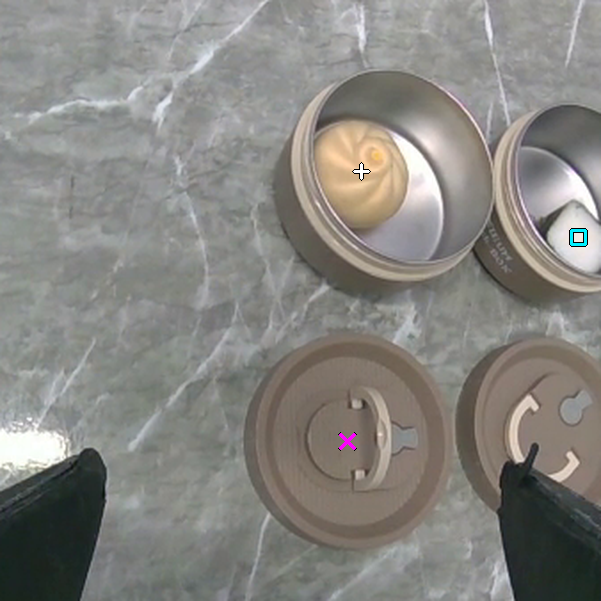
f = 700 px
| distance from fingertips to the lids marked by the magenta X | 22.3 centimeters. |
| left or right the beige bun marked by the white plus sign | Right. |
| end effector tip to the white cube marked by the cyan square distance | 34.1 centimeters. |
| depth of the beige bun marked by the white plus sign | 36.8 centimeters. |
